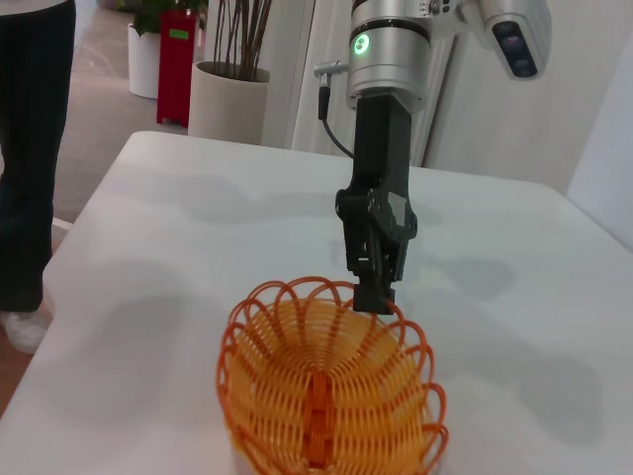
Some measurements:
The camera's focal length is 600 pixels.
measured distance the spot at pixel (272, 380) to the potted plant at (229, 99) (m): 1.873
depth separation the spot at pixel (43, 128) to the potted plant at (229, 99) (m): 0.827
the spot at pixel (272, 380) camera distance (m): 0.365
viewer distance to the spot at pixel (119, 390) (m): 0.356
lens-to-spot at pixel (559, 407) distance (m): 0.409
